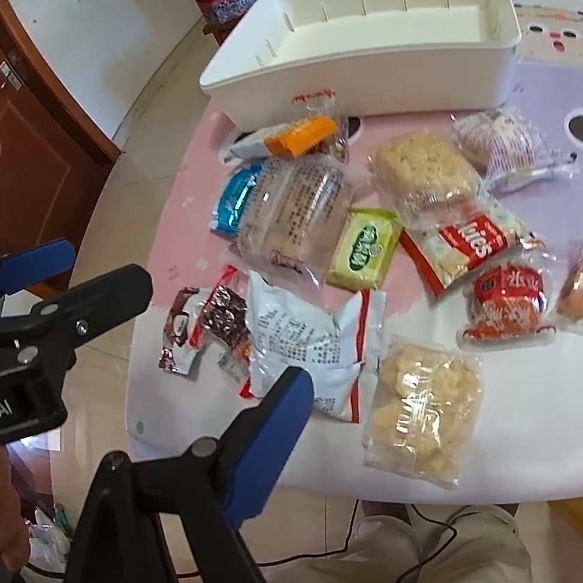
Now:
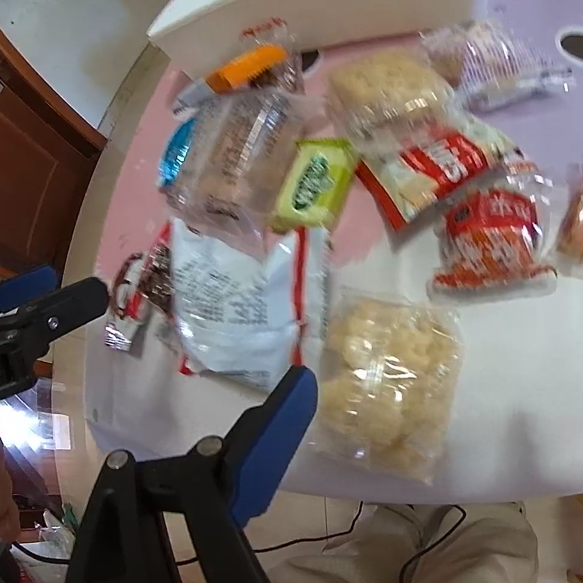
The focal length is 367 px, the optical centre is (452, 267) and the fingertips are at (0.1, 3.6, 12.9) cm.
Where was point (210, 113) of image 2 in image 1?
[270, 174]
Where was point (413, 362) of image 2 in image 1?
[447, 393]
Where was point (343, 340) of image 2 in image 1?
[395, 376]
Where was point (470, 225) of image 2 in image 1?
[494, 294]
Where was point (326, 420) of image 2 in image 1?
[381, 436]
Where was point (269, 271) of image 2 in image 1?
[343, 323]
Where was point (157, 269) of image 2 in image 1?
[220, 307]
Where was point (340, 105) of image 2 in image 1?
[386, 180]
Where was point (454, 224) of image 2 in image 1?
[481, 293]
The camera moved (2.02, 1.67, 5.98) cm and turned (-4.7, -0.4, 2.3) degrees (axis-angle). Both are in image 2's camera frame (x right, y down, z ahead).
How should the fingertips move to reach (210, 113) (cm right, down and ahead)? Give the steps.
Match in image 1: (270, 174)
Lens distortion: too large to triangulate
Estimated depth ≈ 19.4 cm
Right of the camera ≈ -16.5 cm
Down from the camera ≈ -10.5 cm
From the fingertips = (right, down, depth) − fingertips = (-16.5, -10.5, 19.4) − (0.1, 3.6, 12.9) = (-16.6, -14.1, 6.5) cm
Between the fingers? no
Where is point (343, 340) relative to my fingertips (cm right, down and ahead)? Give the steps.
Match in image 1: (395, 376)
Lens distortion: small
Without the rotation = (395, 376) rotated by (4.7, 0.4, -2.3) degrees = (403, 346)
Parallax in x = 403 − 343 = 60 px
Pixels from centre = 403 − 452 = -49 px
Depth = (focal length × move right − pixels from centre × move ahead) ÷ parallax = (367 × 2.02 − (-49) × 5.98) ÷ 60 = (741.34 − (-293.02)) ÷ 60 = 1034.36 ÷ 60 = 17.2 cm
Right of the camera ≈ -5.3 cm
Down from the camera ≈ 3.6 cm
From the fingertips = (right, down, depth) − fingertips = (-5.3, 3.6, 17.2) − (0.1, 3.6, 12.9) = (-5.4, 0.0, 4.3) cm
Between the fingers? no
